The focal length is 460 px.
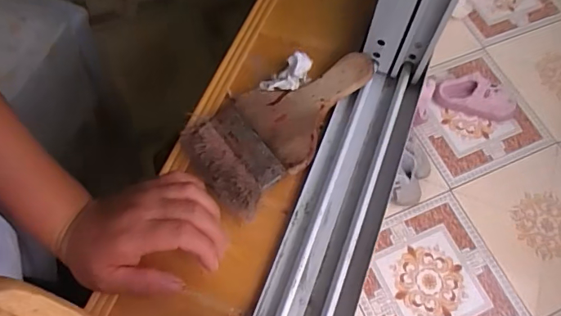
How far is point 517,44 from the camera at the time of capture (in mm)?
1615

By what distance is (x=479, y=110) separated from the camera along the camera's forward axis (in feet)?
4.799

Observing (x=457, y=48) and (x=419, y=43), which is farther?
(x=457, y=48)

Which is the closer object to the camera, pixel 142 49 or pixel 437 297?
pixel 437 297

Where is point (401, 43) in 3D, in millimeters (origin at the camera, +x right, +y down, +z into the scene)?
(113, -107, 430)

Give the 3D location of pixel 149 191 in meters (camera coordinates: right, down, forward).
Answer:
(-0.104, 0.026, 0.362)

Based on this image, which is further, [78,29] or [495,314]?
[495,314]

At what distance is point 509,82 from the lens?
1512 millimetres

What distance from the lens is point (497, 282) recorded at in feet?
4.166

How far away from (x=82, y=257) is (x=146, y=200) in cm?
6.2

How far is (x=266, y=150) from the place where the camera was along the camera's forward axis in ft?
1.326

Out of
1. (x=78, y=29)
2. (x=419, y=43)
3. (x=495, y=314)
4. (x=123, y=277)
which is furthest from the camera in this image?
(x=495, y=314)

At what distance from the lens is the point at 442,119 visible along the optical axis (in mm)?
1467

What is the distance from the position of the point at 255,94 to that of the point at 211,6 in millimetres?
1369

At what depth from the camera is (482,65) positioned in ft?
5.145

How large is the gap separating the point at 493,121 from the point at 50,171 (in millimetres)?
1390

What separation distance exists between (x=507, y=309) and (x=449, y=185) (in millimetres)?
370

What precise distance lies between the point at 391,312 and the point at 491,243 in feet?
1.199

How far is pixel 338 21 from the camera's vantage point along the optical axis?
50.5 cm

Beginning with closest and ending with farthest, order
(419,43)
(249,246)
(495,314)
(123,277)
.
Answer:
(123,277) → (249,246) → (419,43) → (495,314)

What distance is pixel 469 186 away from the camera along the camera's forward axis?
138.6 cm

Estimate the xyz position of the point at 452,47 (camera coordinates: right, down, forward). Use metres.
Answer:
(0.597, -0.384, 1.587)

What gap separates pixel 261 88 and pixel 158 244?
0.589 ft
